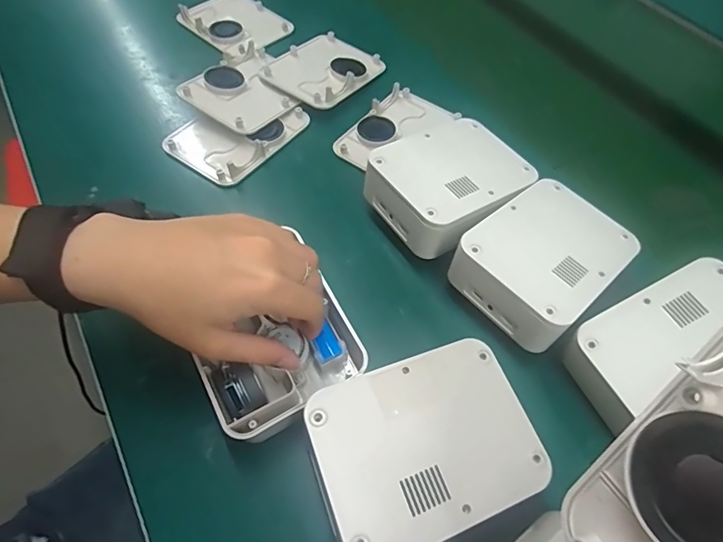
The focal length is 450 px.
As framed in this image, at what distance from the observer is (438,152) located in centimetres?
38.2

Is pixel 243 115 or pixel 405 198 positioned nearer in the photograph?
pixel 405 198

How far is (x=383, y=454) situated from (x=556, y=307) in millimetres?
151

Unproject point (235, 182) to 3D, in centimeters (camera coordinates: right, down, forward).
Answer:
(-11.9, -8.5, 43.6)

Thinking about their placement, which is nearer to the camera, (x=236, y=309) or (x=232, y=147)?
(x=236, y=309)

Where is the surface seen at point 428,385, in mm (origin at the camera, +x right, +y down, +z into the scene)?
(42, 71, 274)

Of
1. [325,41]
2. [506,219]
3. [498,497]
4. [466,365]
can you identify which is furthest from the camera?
[325,41]

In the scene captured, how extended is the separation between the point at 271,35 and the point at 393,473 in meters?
0.527

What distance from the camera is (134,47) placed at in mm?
541

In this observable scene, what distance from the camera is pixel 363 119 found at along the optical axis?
0.473m

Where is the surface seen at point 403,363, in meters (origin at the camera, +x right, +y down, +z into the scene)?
(0.027, 0.058, 0.279)

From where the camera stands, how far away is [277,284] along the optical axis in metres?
0.248

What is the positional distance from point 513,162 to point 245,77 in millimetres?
299

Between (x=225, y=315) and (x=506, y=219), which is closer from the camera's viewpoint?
(x=225, y=315)

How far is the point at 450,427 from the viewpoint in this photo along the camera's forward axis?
0.860 ft

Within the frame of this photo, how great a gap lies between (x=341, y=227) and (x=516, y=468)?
0.243 m

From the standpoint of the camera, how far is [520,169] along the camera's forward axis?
37.8 cm

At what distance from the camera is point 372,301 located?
0.370 m

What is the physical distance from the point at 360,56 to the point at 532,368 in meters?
0.410

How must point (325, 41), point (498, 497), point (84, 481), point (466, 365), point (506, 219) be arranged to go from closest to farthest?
point (498, 497) → point (466, 365) → point (506, 219) → point (84, 481) → point (325, 41)

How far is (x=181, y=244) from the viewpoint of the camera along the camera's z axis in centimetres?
25.3

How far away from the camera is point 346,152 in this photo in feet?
1.483

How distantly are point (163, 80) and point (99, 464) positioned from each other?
40.8cm
